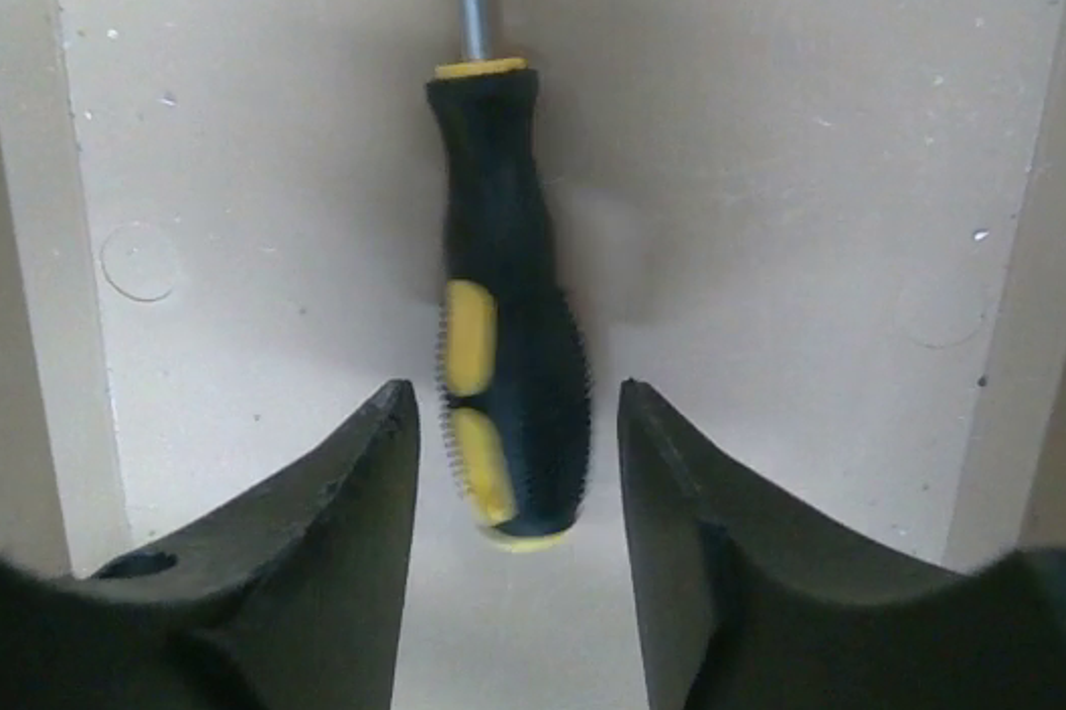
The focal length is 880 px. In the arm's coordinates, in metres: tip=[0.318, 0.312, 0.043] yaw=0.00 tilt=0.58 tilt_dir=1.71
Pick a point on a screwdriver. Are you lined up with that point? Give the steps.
Screwdriver: pixel (512, 361)
Spot straight below the gripper: (521, 397)
Error right in the image ≈ -0.002 m
Error up in the image ≈ 0.007 m
Image right, in the arm's axes = (cos(yaw), sin(yaw)) = (cos(0.00), sin(0.00)) = (1.000, 0.000)
Image up, in the arm's axes = (-sin(yaw), cos(yaw)) = (0.000, 1.000)
Move = error right × image right + error up × image up = -0.002 × (1.000, 0.000) + 0.007 × (0.000, 1.000) = (-0.002, 0.007) m
Target = tip + move = (0.318, 0.312) + (-0.002, 0.007) = (0.316, 0.319) m
Distance to move = √((-0.002)² + 0.007²) = 0.007 m
Lined up (within 0.02 m)? 0.007 < 0.02, so yes
